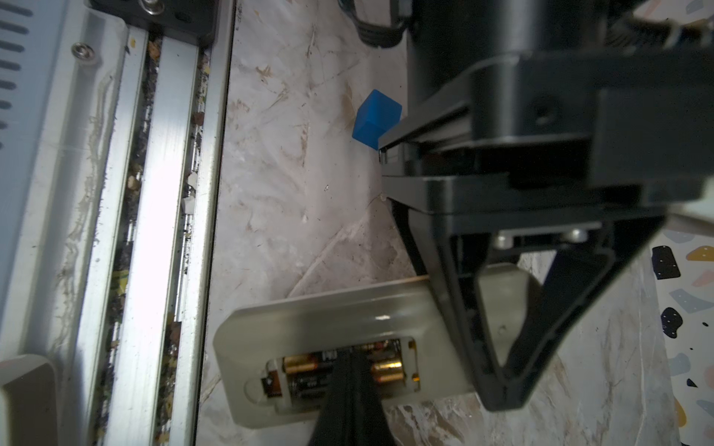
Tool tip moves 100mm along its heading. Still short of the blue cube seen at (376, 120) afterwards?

yes

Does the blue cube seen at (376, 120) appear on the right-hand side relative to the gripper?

yes

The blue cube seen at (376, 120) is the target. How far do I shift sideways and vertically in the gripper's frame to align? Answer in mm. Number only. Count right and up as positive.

[24, 63]

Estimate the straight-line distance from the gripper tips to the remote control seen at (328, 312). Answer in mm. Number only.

19

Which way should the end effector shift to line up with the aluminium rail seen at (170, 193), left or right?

left

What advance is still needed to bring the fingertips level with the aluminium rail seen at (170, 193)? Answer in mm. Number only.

96

